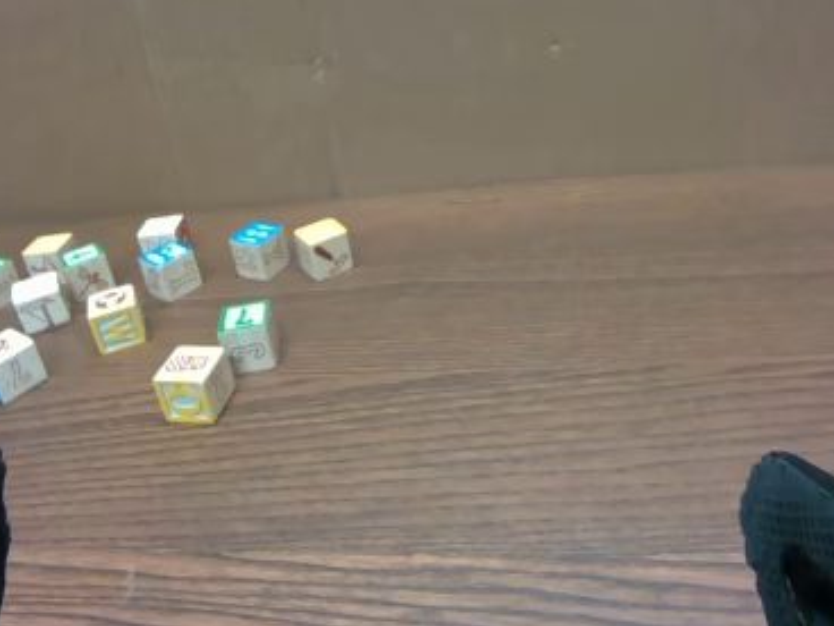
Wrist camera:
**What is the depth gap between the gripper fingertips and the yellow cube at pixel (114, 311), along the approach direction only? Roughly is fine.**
33 centimeters.

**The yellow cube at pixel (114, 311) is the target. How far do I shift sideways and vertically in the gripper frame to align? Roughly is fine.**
Left: 18 centimeters / down: 18 centimeters.

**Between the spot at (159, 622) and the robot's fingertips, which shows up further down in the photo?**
The spot at (159, 622).

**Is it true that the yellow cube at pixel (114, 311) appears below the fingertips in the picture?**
No.

